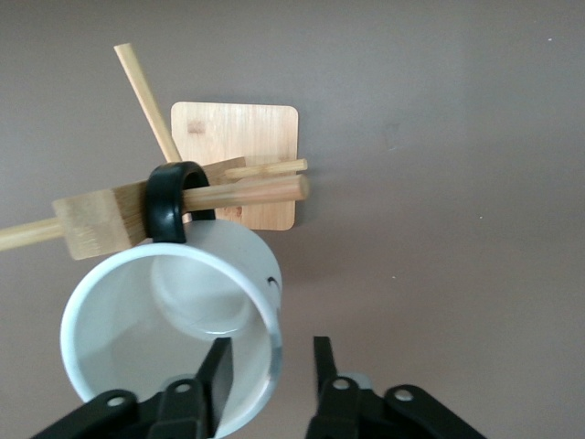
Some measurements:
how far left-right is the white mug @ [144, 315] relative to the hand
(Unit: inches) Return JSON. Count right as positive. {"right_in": -3.0}
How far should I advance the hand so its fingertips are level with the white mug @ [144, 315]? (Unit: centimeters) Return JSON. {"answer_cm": 3.9}
